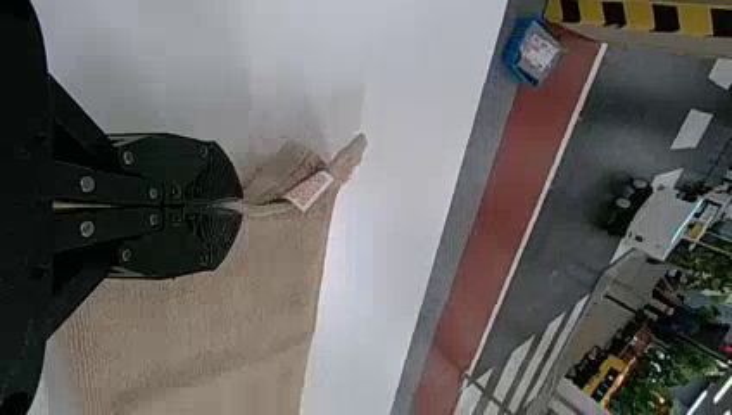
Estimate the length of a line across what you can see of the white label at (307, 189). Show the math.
Real span ≈ 3.4 cm
Edge pixels: (294, 203), (326, 171)
Apparent span = √((326 - 294)² + (203 - 171)²) = 45 px
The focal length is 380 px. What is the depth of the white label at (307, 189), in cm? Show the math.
Distance from the camera = focal length · real span / apparent span = 380 · 3.4 / 45 = 28.7 cm
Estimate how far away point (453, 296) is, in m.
2.568
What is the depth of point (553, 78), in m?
2.155
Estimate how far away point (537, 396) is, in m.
6.302
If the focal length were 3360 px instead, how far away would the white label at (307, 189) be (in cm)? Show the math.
Distance from the camera = focal length · real span / apparent span = 3360 · 3.4 / 45 = 253.9 cm
